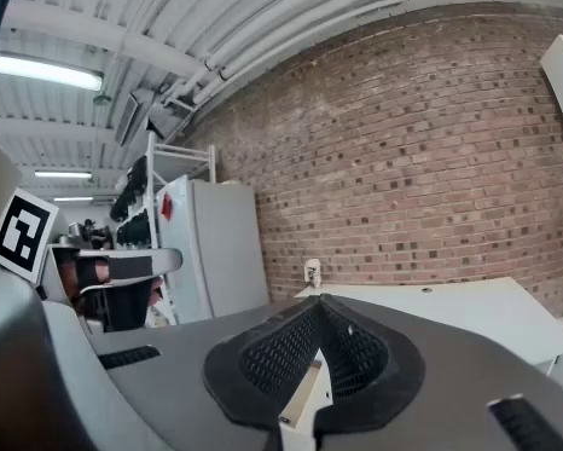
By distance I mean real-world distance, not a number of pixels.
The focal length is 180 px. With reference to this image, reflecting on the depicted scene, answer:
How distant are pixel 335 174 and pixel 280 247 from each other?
2.157 feet

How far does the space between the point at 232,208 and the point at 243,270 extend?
41.6cm

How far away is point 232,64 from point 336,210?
4.693 ft

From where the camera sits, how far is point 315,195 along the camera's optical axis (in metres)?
1.138

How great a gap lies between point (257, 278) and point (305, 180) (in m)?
0.777

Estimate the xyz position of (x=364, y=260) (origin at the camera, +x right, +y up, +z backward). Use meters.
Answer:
(0.476, -0.214, -0.992)

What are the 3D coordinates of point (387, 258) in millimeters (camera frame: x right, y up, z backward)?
(580, -195, -907)

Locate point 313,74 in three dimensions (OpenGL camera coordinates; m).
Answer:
(0.184, 1.078, -1.044)

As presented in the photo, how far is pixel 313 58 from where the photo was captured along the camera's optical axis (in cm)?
102.6

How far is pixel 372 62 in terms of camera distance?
2.573ft

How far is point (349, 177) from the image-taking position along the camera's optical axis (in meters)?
0.987

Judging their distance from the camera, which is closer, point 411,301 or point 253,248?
point 411,301

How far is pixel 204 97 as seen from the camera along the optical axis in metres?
1.507

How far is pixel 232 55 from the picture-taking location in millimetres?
1167

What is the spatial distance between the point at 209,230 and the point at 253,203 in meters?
0.409

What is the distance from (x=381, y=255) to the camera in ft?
3.042

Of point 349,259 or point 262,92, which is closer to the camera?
point 349,259

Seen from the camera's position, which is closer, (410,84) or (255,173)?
(410,84)

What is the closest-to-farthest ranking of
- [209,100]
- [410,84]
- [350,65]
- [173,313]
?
1. [410,84]
2. [350,65]
3. [173,313]
4. [209,100]

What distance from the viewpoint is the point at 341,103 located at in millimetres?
954

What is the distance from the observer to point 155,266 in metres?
0.180

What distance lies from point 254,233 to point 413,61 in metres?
1.559

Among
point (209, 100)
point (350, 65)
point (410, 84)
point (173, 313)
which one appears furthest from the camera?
point (209, 100)
